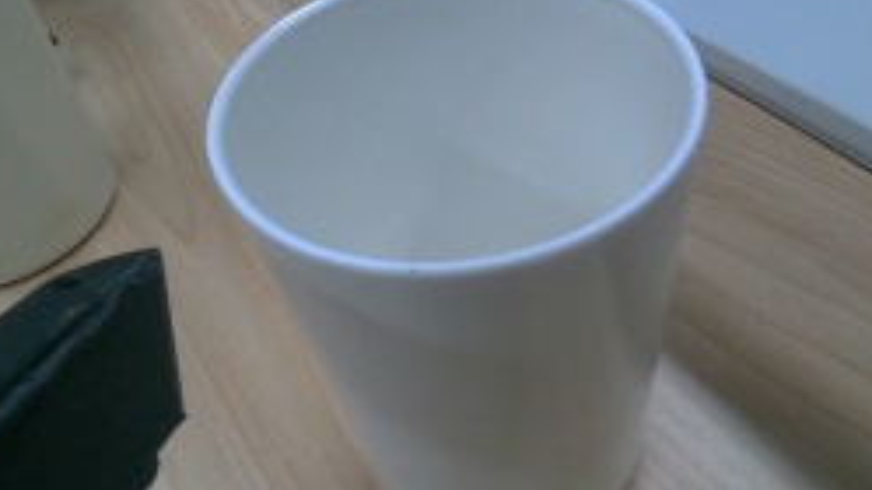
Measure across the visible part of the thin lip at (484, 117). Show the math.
Actual size ≈ 7.0 cm
Edges: (211, 117), (705, 117)
Apparent size = 705 - 211 = 494 px
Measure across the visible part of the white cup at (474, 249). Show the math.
Actual size ≈ 6.3 cm
Edges: (308, 337), (699, 132)
Apparent size = √((699 - 308)² + (337 - 132)²) = 441 px
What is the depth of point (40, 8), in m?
0.358
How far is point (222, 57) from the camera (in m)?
0.311
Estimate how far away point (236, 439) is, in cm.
19.0
